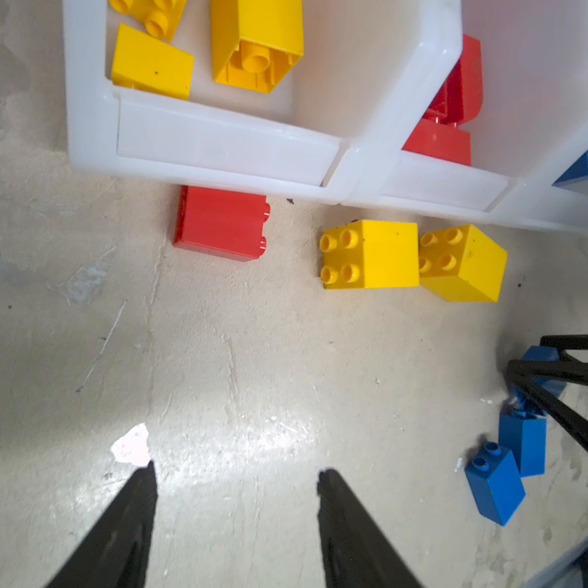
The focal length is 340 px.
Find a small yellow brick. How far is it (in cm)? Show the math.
Pixel: (151, 67)
Edge pixels: (115, 53), (192, 70)
Size in the image = √((192 − 115)² + (70 − 53)²) = 79 px
Real size ≈ 3.0 cm
Distance from the camera = focal length × real size ÷ size in the image = 340 × 3.0 ÷ 79 = 12.9 cm
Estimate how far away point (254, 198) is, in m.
0.159
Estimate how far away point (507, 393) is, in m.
0.257
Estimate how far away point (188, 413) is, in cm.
16.0
